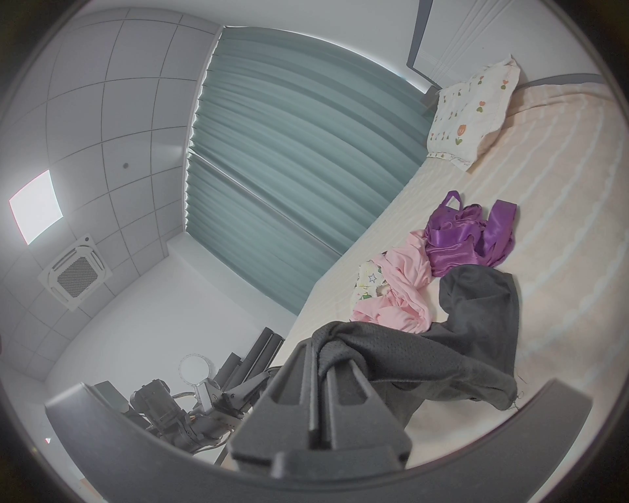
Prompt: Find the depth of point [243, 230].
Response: Depth: 227.9 cm.

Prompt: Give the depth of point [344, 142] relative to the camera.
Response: I'd estimate 129.7 cm.

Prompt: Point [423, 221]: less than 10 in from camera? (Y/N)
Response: N.

